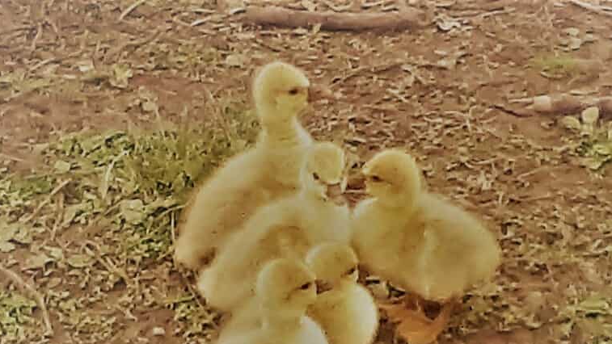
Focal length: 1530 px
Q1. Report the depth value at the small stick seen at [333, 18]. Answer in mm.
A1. 1789

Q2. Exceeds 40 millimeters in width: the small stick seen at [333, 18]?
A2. No

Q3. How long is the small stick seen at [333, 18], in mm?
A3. 210

